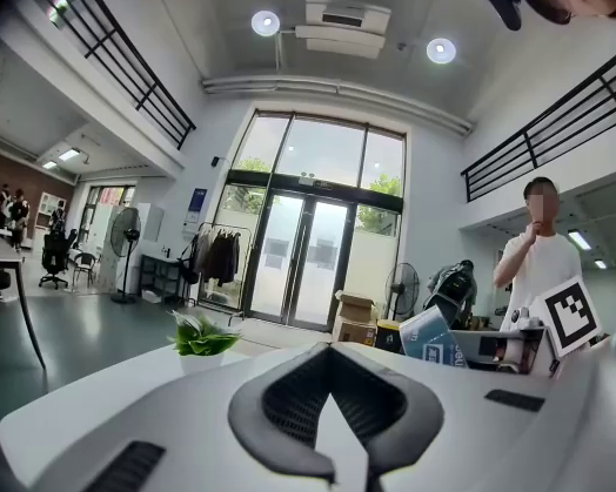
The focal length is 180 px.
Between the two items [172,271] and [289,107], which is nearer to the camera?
[172,271]

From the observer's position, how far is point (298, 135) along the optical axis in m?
3.51

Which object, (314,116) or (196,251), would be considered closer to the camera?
(196,251)

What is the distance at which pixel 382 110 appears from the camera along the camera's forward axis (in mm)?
3198

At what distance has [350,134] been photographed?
3.45 metres

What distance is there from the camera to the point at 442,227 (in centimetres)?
273.3

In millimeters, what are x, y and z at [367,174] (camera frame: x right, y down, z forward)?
(1139, -1430, 3263)

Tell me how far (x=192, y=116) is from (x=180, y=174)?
1402 mm

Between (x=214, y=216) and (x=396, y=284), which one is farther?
(x=214, y=216)

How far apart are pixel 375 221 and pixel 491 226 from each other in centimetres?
244.7

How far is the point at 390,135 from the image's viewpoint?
340.3cm

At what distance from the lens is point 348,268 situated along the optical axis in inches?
118.16

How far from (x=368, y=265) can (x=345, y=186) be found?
1.54 meters

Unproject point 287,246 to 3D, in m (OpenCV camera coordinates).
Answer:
(-0.365, -0.002, 3.148)

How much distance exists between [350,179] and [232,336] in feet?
11.23

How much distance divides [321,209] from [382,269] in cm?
155.0

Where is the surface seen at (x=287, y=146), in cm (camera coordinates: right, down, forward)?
(-45.4, -207.4, 347.3)

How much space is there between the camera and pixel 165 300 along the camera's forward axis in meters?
2.56

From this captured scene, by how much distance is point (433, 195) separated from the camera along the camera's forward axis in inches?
111.92

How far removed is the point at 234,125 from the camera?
3.28 m

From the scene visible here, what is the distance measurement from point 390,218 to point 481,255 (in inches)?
81.02
